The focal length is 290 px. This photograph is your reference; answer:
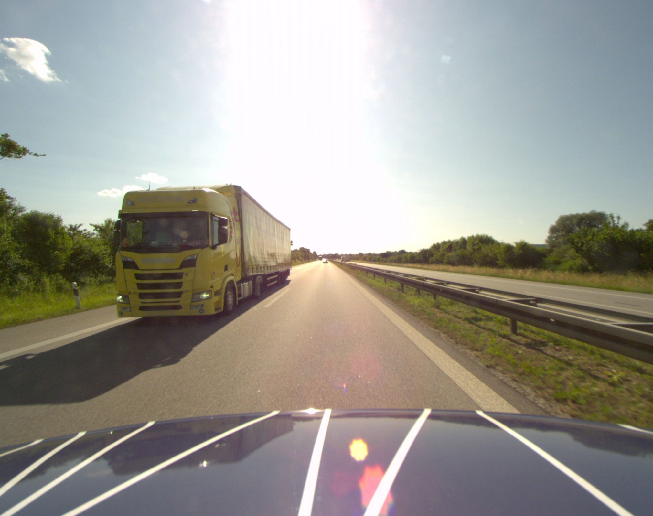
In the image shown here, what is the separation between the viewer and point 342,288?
1599 cm

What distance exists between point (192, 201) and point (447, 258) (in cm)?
6103

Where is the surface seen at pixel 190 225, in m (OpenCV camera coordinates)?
(-4.11, -0.99, 8.91)

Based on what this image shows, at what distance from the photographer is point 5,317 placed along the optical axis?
31.6 feet

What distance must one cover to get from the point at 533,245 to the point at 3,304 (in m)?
46.3

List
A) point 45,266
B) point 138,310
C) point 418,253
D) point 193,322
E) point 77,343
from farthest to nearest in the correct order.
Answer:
point 418,253 > point 45,266 > point 193,322 > point 138,310 > point 77,343

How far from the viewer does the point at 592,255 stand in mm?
26966

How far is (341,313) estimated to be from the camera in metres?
8.96

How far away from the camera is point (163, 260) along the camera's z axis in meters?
7.24

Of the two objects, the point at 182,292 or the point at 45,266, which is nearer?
the point at 182,292

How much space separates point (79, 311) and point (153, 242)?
15.3 ft

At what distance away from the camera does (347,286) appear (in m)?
16.8

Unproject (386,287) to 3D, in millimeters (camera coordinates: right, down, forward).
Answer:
(3067, 1529, 15071)

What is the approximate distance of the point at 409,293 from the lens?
12693mm

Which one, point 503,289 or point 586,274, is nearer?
point 503,289

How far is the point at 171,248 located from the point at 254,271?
167 inches

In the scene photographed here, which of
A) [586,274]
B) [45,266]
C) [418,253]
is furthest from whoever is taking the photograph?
[418,253]

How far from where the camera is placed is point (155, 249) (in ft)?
27.7

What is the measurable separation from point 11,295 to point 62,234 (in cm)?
429

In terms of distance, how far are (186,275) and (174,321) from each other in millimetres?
1139

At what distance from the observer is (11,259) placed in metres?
11.8

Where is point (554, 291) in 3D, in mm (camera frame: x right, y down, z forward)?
(11645, 1720, 14995)
